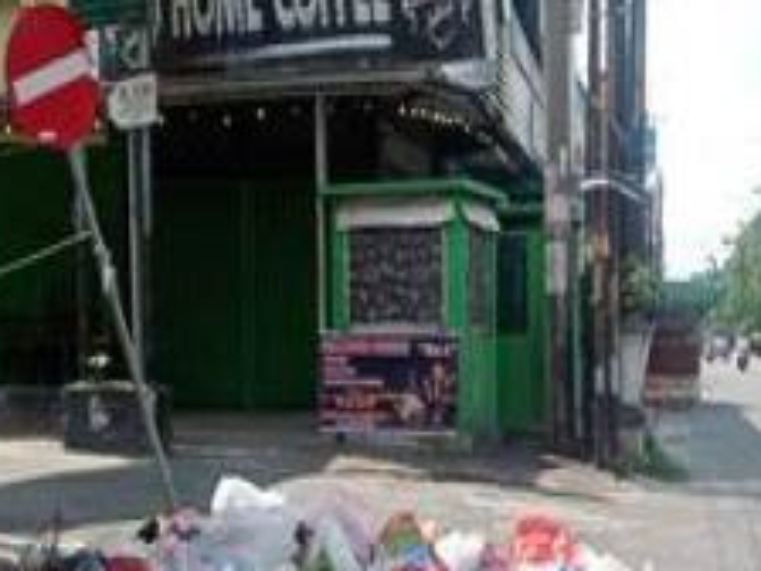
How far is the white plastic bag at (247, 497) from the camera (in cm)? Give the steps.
Edge pixels: (210, 498), (286, 498)
True size ≈ 30.1 cm
Size in the image = 286 − 210 = 76 px
Focal length ≈ 1860 px
Depth = focal length × true size ÷ size in the image = 1860 × 30.1 ÷ 76 = 736.7 cm
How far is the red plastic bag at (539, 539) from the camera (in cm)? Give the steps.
Edge pixels: (509, 541), (576, 541)
True size ≈ 28.2 cm
Size in the image = 576 − 509 = 67 px
Depth = focal length × true size ÷ size in the image = 1860 × 28.2 ÷ 67 = 782.9 cm
